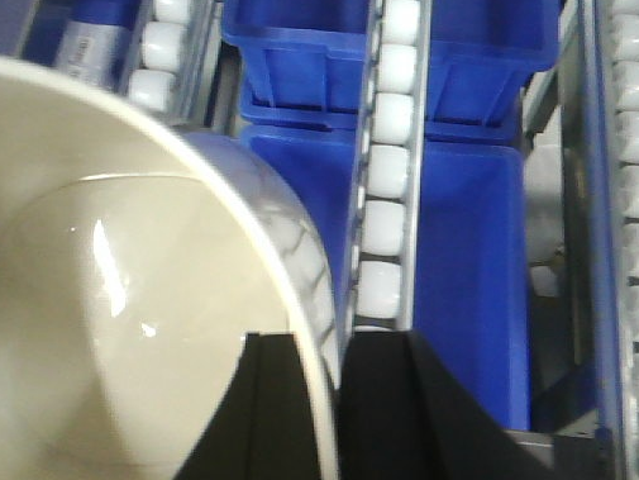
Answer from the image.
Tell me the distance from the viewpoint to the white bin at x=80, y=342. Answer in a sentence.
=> I'd say 18.2 cm.
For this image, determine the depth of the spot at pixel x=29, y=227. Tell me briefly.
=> 17.3 cm, roughly.
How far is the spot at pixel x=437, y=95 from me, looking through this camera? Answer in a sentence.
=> Its depth is about 69.7 cm.
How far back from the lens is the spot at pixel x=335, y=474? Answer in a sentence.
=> It's about 8.4 cm away.
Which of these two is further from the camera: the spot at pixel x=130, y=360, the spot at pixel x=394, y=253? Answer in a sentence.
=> The spot at pixel x=394, y=253 is farther.
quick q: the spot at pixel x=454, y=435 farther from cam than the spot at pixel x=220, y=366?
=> No.
